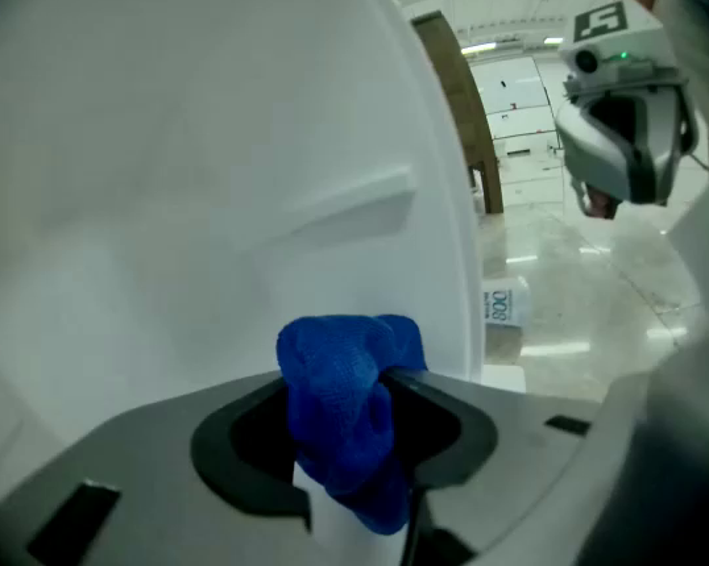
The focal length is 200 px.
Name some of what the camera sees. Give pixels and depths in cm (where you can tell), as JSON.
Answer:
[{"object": "white inner wall", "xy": [203, 224]}, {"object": "bunched blue cloth", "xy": [347, 410], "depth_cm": 6.4}]

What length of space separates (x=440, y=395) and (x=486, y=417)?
18 millimetres

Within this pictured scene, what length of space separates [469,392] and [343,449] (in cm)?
5.0

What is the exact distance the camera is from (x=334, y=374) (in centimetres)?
6.6

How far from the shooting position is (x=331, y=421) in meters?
0.06

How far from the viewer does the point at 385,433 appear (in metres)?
0.07

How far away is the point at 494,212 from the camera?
0.62 metres

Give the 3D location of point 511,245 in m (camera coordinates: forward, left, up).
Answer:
(0.403, -0.373, 0.083)

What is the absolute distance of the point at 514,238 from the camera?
0.42 m

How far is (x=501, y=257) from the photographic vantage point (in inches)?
14.85

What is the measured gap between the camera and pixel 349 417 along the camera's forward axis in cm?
6.4

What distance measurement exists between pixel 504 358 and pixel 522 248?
0.32m

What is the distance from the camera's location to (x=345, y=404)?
0.06 m

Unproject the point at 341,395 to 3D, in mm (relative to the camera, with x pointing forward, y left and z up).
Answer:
(64, 4, -39)
